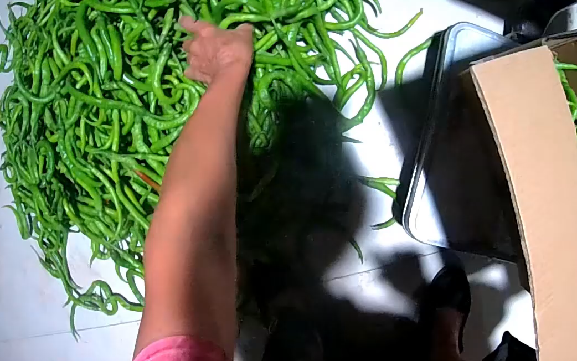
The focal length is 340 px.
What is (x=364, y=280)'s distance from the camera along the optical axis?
59.0 centimetres

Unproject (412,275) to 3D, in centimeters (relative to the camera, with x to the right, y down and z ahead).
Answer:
(22.4, 16.8, 57.1)

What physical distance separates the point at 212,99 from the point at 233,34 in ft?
0.399

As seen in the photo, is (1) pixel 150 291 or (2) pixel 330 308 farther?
(2) pixel 330 308

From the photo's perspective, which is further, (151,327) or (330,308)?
(330,308)

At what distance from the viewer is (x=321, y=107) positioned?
0.532m

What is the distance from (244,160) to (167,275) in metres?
0.350

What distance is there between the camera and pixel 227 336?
0.726 ft

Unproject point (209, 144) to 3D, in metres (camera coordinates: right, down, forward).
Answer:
(-0.068, -0.032, 0.289)

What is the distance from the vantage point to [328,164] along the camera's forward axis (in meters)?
0.559

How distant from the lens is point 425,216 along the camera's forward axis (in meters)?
0.465

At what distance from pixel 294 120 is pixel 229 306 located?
35.9cm

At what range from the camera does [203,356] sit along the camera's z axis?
19.2 centimetres

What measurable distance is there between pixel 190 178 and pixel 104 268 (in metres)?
0.557

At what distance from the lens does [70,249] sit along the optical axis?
26.32 inches

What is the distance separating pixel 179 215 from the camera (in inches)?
9.69

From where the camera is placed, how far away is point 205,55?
404 mm

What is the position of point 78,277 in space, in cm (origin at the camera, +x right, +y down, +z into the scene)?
(-49.6, 20.3, 66.3)

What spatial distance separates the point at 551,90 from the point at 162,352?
1.104 ft

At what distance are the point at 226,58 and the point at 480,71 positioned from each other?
28.6 cm
